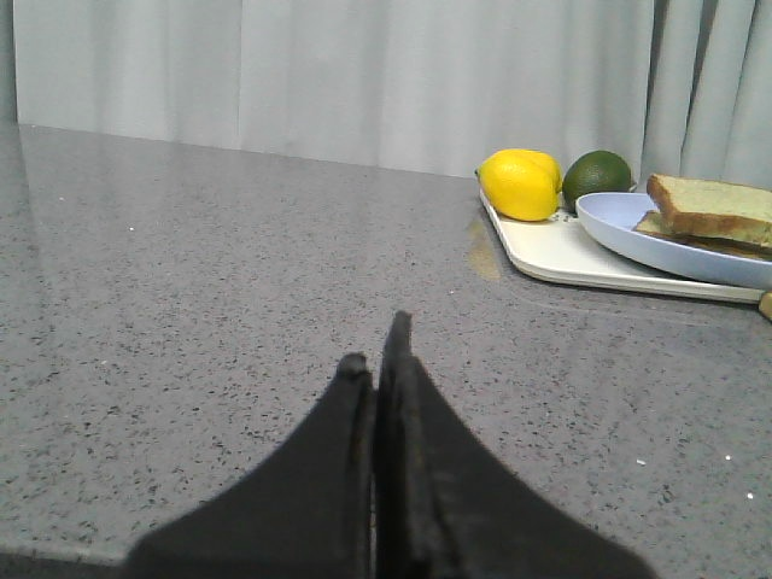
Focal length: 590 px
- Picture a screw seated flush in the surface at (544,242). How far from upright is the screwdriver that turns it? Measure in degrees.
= 0
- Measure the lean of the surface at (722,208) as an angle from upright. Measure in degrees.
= 84
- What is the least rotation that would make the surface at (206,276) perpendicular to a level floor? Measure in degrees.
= 90
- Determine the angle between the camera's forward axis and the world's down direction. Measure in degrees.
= 66
